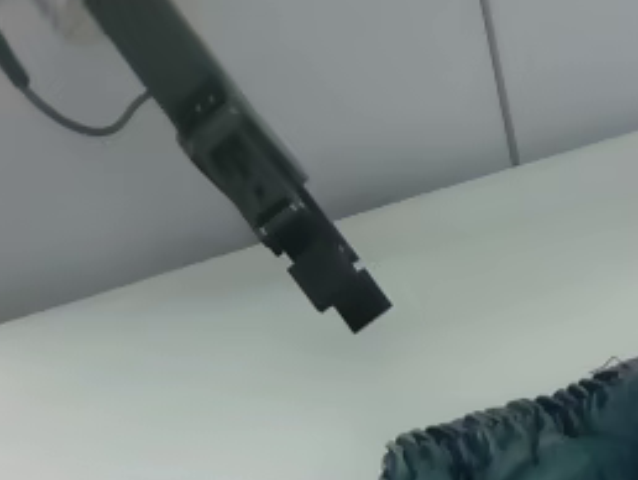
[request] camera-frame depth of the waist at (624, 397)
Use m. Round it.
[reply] 0.55 m
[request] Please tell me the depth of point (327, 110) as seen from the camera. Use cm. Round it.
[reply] 90 cm
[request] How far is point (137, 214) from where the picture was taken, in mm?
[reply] 898 mm
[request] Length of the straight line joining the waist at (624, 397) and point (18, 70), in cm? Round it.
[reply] 42 cm
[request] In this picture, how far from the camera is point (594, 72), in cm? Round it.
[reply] 92 cm
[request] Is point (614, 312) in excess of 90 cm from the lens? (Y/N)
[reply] N
